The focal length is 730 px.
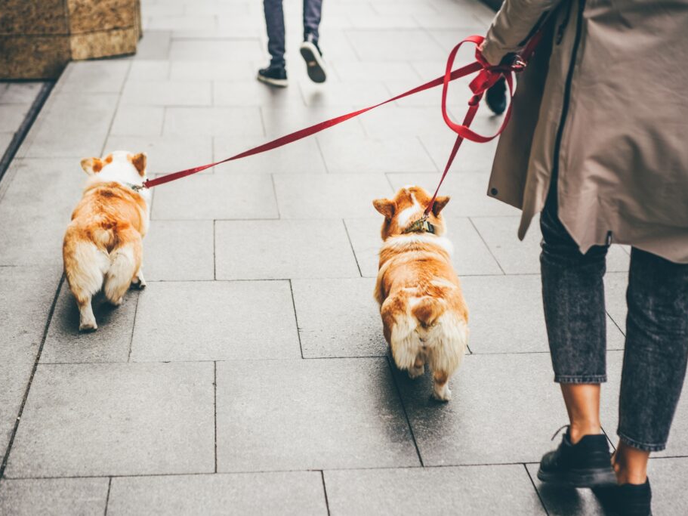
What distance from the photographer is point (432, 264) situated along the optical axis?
3070 mm

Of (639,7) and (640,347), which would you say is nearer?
(639,7)

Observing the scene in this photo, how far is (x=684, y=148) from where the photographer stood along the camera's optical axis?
6.48 feet

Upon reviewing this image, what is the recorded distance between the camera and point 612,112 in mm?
2015

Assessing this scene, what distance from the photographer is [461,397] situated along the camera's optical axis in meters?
3.11

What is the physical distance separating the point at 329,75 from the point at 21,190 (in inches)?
137

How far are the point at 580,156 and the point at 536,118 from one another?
30cm

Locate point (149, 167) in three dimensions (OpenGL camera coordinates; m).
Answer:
(-1.38, 0.64, -5.19)

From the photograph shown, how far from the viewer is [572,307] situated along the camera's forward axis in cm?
234

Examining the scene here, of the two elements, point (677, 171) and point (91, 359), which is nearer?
point (677, 171)

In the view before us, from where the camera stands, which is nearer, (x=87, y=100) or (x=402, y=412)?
(x=402, y=412)

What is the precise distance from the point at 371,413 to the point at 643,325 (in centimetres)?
120

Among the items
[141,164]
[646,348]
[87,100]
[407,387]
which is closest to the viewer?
[646,348]

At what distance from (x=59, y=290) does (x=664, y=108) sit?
298 centimetres

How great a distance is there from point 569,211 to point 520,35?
55cm

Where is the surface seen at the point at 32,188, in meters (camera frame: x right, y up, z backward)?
(-2.04, 0.45, -4.79)

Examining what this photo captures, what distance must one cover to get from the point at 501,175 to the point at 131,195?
6.53 ft

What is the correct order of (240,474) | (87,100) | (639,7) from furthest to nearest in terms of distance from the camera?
(87,100) → (240,474) → (639,7)

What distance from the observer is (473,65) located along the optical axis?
278 centimetres

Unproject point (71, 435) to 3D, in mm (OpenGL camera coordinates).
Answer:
(-1039, -677, -2792)

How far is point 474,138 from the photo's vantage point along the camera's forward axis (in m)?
2.74

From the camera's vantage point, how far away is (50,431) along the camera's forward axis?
2813mm

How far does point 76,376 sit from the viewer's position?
3120mm
